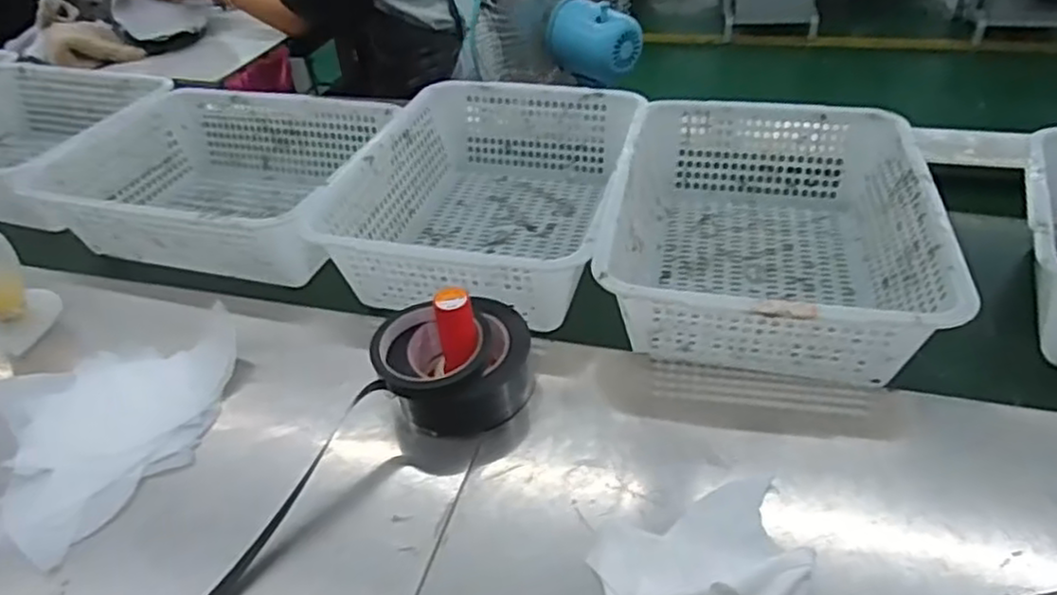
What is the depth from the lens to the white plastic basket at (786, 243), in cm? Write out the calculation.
Edges: (591, 272), (971, 274)
Actual span across the view: about 39.6 cm
Span in the image = sqrt((971 - 591)^2 + (274 - 272)^2) = 380 px
Focal length: about 710 px
Distance from the camera = focal length * actual span / span in the image = 710 * 39.6 / 380 = 74.0 cm
